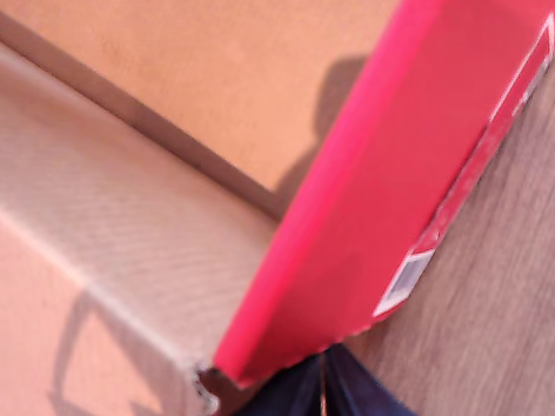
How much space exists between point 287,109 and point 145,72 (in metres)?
0.07

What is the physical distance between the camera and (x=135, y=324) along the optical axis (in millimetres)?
100

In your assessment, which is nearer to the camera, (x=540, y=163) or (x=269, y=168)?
(x=540, y=163)

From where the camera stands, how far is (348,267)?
10.6 centimetres

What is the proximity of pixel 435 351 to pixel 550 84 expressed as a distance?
0.328ft

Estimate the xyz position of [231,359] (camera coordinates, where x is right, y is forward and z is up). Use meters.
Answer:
(-0.008, 0.091, -0.026)

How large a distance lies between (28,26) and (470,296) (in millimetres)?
250

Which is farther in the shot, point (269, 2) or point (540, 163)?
point (269, 2)

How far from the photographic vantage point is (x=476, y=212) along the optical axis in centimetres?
18.4

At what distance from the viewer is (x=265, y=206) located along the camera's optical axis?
21.5 centimetres

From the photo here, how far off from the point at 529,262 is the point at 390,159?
106mm

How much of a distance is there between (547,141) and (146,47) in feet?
0.56

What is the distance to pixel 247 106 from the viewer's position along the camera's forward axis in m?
0.22

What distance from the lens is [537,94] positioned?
176mm

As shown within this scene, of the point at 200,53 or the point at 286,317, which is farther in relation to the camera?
the point at 200,53

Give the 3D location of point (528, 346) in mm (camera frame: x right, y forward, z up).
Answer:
(85, 173, -47)

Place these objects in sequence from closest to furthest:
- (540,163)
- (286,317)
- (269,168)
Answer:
(286,317)
(540,163)
(269,168)

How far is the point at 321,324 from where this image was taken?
0.11 meters

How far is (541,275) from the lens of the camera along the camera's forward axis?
17.3cm

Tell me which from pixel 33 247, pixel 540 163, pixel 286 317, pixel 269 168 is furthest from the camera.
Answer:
pixel 269 168

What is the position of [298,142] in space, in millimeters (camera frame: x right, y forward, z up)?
(8, 209, 25)

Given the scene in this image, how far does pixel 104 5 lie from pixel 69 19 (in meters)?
0.02

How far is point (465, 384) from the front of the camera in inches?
7.16
